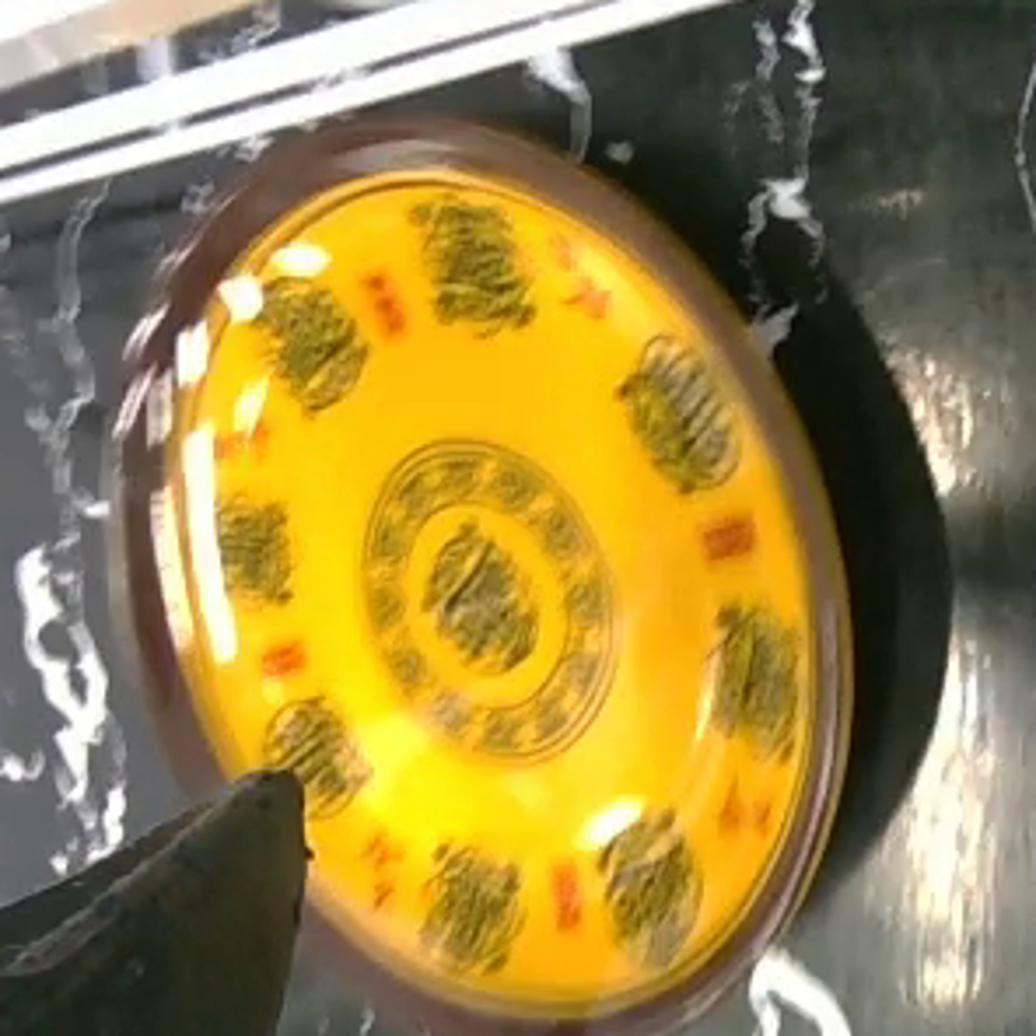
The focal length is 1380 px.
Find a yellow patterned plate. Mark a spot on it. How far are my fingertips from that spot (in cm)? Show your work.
Where the fingertips would meet: at (666, 820), depth ≈ 14.9 cm
Yellow patterned plate: at (477, 547), depth ≈ 22.5 cm
Forward = object depth − fingertip depth = 22.5 − 14.9 = 7.6 cm
Right of the fingertips ≈ -3.2 cm
Down from the fingertips ≈ -3.5 cm
Distance = √(forward² + right² + down²) = √(7.6² + (-3.2)² + (-3.5)²) = 9.0 cm
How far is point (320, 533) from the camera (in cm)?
24.4
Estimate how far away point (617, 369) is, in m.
0.20
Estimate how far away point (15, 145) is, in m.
0.27
